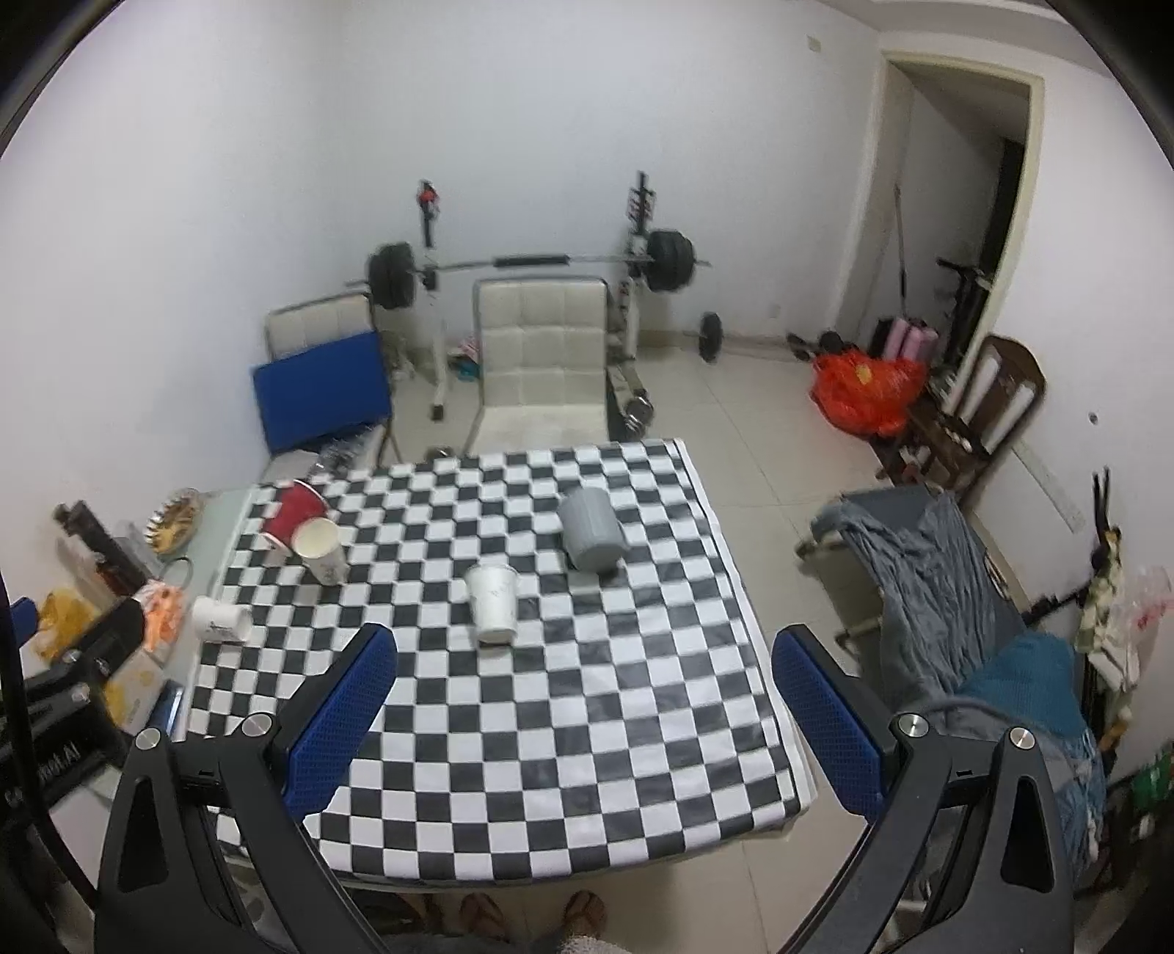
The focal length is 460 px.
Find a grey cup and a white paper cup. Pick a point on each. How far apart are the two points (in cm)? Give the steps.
Grey cup: pixel (593, 534), depth ≈ 65.4 cm
White paper cup: pixel (218, 621), depth ≈ 52.0 cm
Difference in the image plane ≈ 60.4 cm
Depth difference = 65.4 − 52.0 = 13.4 cm
Straight-line distance = √(difference in the image plane² + depth difference²) = √(60.4² + 13.4²) = 61.9 cm
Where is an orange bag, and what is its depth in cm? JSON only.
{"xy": [862, 392], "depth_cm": 203.2}
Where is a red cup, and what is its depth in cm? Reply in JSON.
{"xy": [299, 501], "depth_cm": 67.9}
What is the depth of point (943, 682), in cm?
99.3
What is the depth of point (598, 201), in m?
2.014
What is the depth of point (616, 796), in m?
0.466
